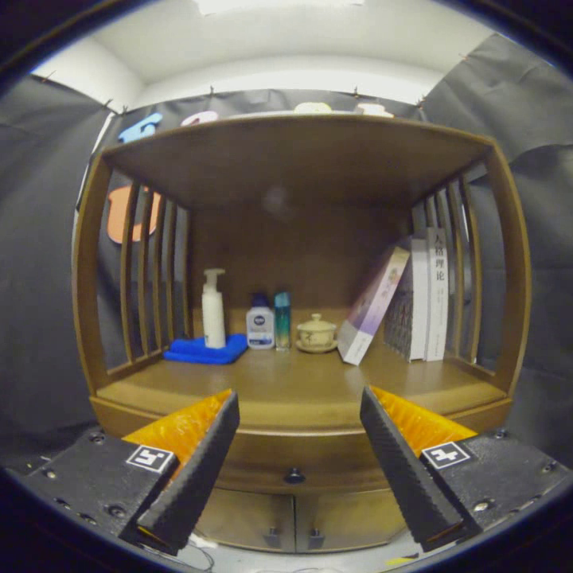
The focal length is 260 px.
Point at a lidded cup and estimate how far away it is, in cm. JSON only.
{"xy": [316, 333], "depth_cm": 54.3}
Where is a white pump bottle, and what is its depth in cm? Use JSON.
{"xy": [213, 309], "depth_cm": 55.1}
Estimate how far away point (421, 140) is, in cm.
26.3
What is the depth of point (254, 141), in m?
0.292
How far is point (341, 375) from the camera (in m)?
0.418
